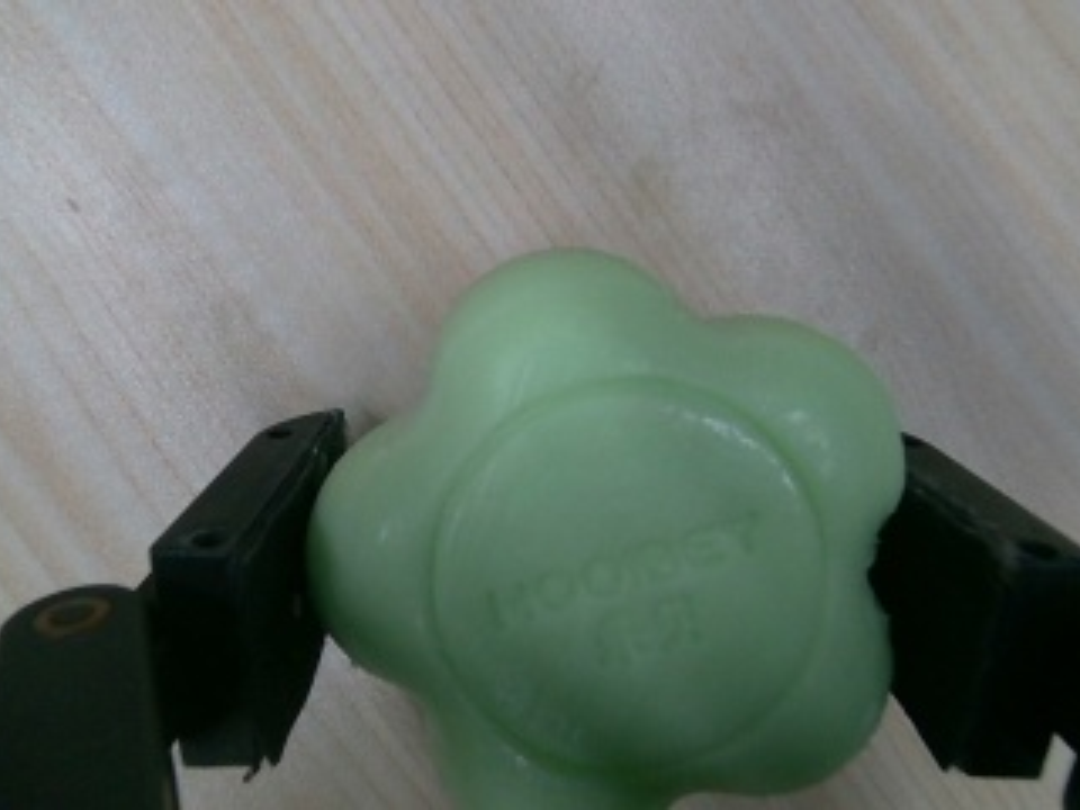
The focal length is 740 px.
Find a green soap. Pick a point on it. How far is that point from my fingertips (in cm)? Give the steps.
Where the fingertips would meet: pixel (566, 447), depth ≈ 11.2 cm
Green soap: pixel (595, 528), depth ≈ 6.5 cm
Forward = object depth − fingertip depth = 6.5 − 11.2 = -4.7 cm
Right of the fingertips ≈ -0.1 cm
Down from the fingertips ≈ 0.4 cm
Straight-line distance = √(forward² + right² + down²) = √((-4.7)² + (-0.1)² + 0.4²) = 4.7 cm
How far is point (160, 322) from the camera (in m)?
0.103
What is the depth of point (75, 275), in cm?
10.2
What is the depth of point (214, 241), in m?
0.102
